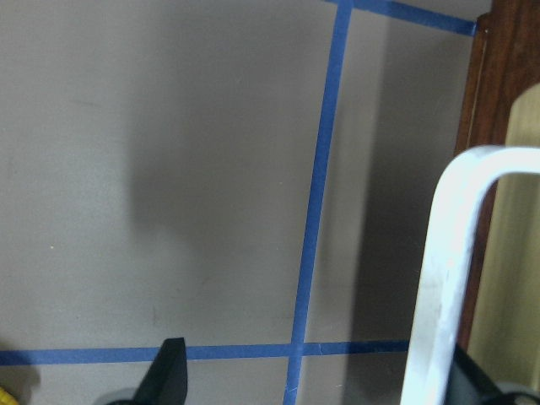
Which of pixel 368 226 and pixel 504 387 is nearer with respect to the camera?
pixel 504 387

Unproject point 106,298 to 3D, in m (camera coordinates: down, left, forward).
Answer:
(0.059, 0.104, 0.245)

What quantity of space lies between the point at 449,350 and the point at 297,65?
0.607 feet

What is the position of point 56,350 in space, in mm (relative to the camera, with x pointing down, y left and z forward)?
(91, 135, 243)

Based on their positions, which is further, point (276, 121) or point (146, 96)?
point (276, 121)

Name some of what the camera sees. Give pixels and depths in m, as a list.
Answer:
- pale loop handle (451, 253): 0.135 m

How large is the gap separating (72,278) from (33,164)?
0.233ft

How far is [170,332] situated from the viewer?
260 millimetres

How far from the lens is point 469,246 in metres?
0.137

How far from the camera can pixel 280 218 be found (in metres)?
0.264

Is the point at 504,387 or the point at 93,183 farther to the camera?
the point at 93,183

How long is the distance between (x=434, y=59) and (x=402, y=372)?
0.789 feet

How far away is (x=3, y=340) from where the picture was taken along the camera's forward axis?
0.234 metres

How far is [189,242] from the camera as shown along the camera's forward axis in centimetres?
25.1

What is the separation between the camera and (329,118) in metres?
0.259

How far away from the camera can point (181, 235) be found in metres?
0.249

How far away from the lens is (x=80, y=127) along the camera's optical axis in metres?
0.223

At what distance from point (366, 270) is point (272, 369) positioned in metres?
0.100
